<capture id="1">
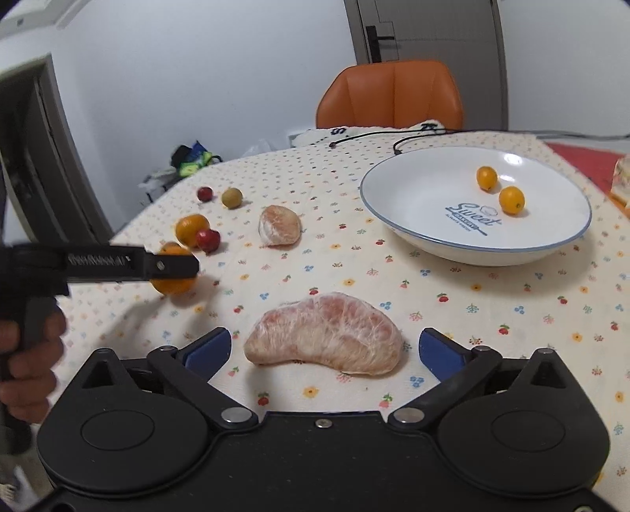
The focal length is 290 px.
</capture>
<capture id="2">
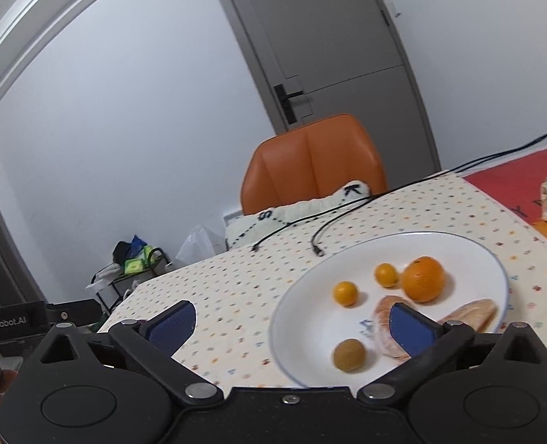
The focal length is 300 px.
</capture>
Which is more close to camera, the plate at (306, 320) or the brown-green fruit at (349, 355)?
the brown-green fruit
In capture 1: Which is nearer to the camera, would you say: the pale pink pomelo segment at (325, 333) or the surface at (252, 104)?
the pale pink pomelo segment at (325, 333)
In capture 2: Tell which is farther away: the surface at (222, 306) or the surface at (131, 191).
the surface at (131, 191)
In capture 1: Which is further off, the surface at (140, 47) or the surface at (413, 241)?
the surface at (140, 47)
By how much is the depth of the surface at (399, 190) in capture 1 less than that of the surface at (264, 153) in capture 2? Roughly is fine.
71 centimetres
